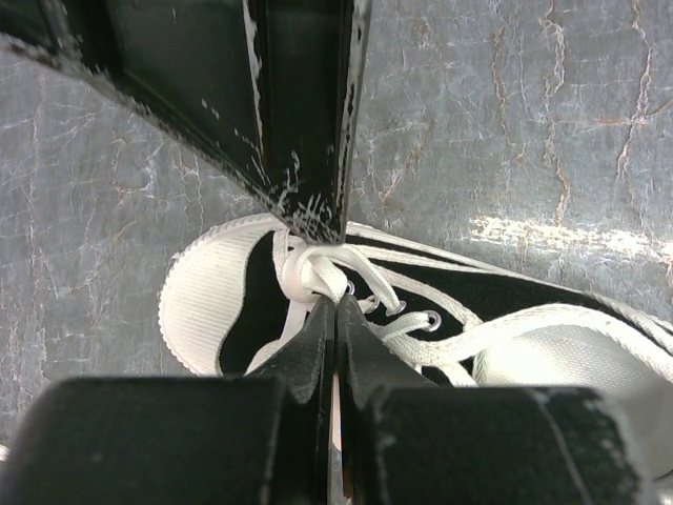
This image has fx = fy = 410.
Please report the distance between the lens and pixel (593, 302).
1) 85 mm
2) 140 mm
2

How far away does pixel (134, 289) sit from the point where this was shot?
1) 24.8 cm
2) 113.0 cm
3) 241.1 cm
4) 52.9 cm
1

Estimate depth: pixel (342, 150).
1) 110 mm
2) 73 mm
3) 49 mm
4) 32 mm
1

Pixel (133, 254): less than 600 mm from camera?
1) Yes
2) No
1

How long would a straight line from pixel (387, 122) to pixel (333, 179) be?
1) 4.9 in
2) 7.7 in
1

